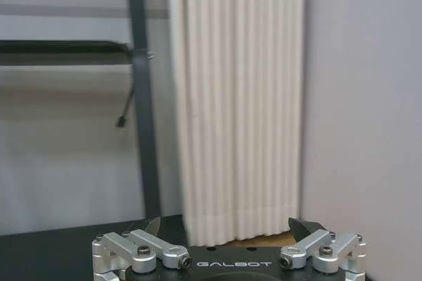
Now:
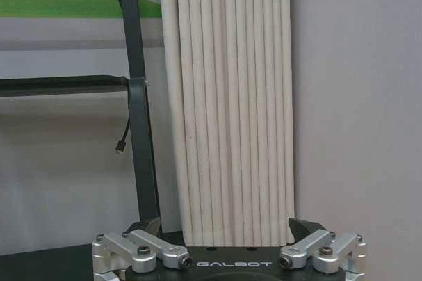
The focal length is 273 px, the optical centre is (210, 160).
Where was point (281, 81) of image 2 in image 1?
[291, 58]
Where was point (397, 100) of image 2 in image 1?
out of view
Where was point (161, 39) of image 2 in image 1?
[166, 9]
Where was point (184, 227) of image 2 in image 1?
[185, 210]
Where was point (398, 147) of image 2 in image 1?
[419, 127]
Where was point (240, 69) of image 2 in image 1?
[250, 44]
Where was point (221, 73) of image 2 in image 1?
[229, 47]
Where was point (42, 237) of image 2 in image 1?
[37, 217]
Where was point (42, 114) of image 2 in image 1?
[37, 87]
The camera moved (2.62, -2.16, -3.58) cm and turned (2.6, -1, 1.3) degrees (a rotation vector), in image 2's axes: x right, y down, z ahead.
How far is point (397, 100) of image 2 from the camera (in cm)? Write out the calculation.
Same point in image 1: out of view, so can't triangulate
Depth ≈ 52.0 cm
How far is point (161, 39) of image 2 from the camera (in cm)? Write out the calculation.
Same point in image 1: (166, 9)
Lens distortion: small
With the camera's turn undone = (166, 9) rotated by (-2.6, 1, -1.3) degrees = (169, 26)
Parallax in y = 26 − 39 = -13 px
Pixels from centre = 26 − 160 = -134 px
Depth = (focal length × move down − pixels from centre × move ahead) ÷ parallax = (273 × (-2.16) − (-134) × (-3.58)) ÷ (-13) = (-589.68 − 479.72) ÷ (-13) = -1069.4 ÷ (-13) = 82.3 cm
